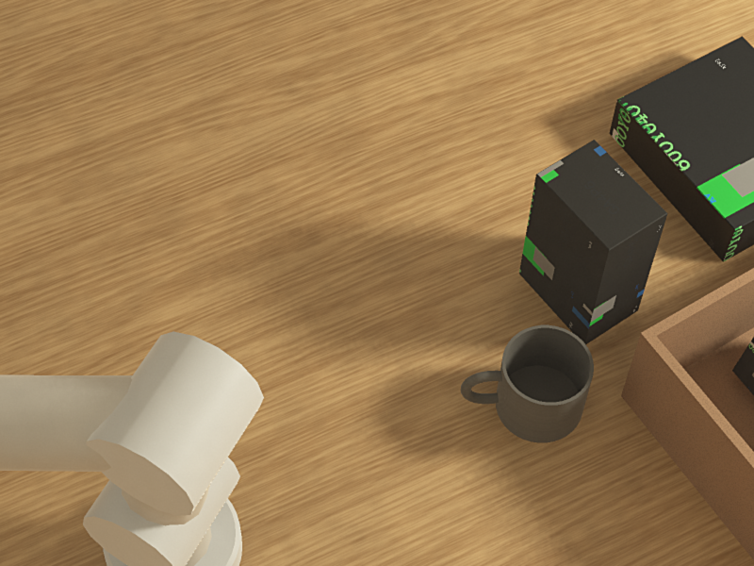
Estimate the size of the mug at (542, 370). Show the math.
True size ≈ 10.8 cm
Edges: (504, 425), (571, 332)
Size in the image = √((571 - 504)² + (425 - 332)²) = 115 px
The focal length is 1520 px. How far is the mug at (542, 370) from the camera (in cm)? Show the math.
Distance = focal length · true size / size in the image = 1520 · 10.8 / 115 = 142.7 cm
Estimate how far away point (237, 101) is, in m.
1.652
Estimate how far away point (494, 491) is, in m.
1.409
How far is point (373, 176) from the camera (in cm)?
160.0
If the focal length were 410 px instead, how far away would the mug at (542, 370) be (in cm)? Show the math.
Distance = focal length · true size / size in the image = 410 · 10.8 / 115 = 38.5 cm
